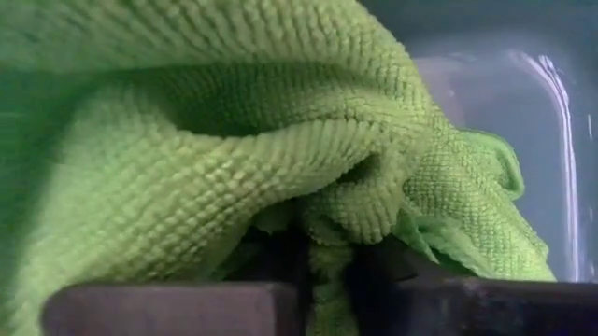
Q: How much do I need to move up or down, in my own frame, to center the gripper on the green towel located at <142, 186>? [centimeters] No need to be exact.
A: up 3 cm
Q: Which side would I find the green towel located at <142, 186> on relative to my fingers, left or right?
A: left
